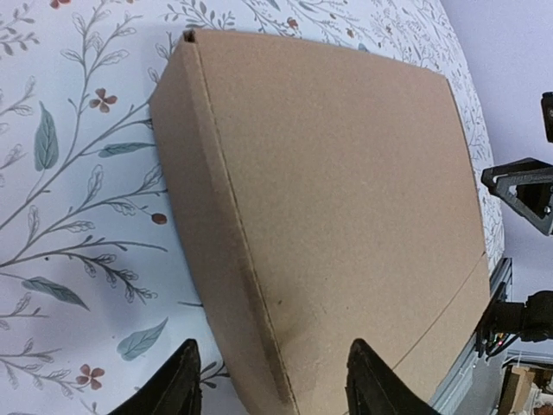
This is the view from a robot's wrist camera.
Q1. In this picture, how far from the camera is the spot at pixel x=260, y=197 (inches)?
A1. approximately 4.1 in

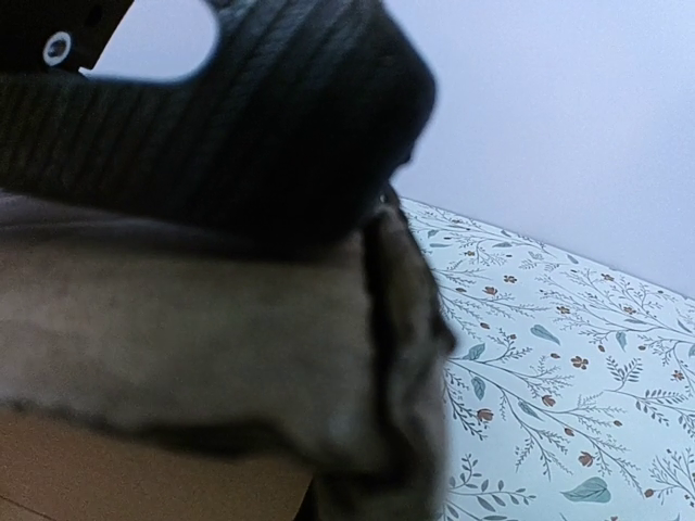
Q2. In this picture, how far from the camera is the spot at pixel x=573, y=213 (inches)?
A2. approximately 17.2 in

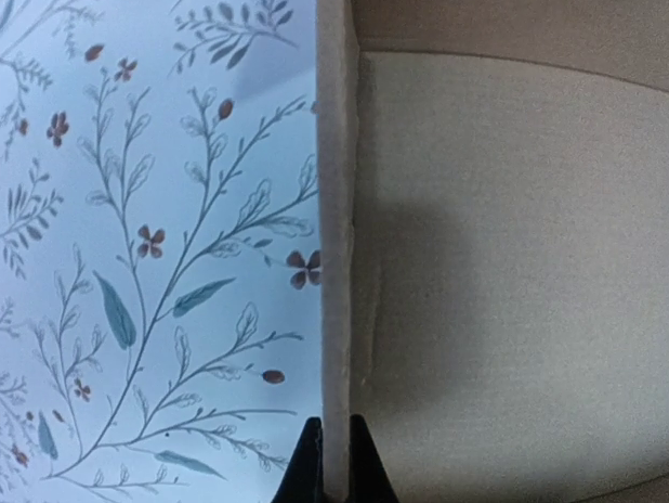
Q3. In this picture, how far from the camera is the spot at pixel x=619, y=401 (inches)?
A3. approximately 4.3 in

